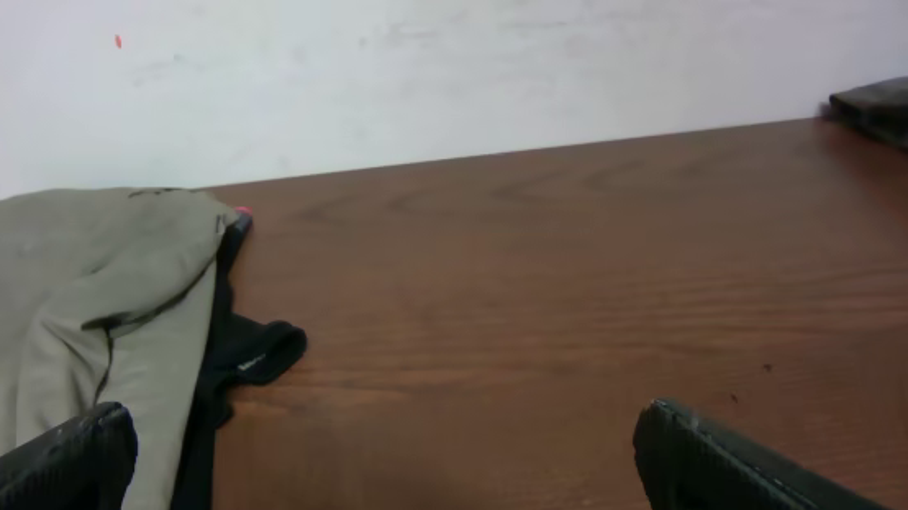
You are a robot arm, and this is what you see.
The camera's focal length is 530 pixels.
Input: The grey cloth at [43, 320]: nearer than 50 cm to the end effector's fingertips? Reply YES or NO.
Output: YES.
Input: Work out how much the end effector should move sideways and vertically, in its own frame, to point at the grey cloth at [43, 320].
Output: Left: 19.6 cm / down: 10.1 cm.
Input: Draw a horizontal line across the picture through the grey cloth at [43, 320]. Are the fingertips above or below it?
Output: Below.
